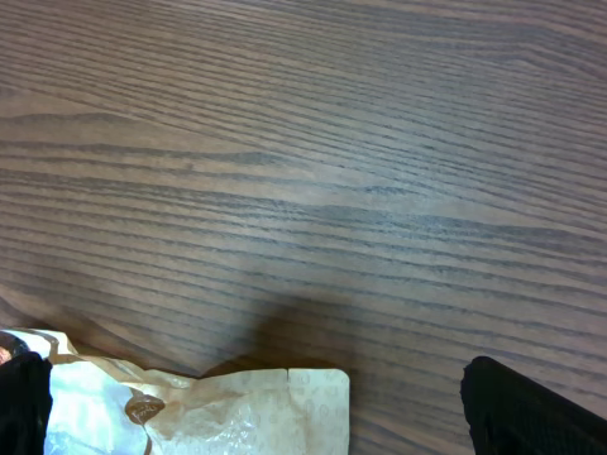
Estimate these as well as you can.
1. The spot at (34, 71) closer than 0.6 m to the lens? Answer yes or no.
yes
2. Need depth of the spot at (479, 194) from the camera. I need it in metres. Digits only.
0.222
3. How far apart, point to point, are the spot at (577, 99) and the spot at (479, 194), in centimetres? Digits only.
6.9
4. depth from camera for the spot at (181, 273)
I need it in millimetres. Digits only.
229
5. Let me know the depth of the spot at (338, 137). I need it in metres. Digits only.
0.228
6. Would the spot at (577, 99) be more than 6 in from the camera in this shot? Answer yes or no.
yes
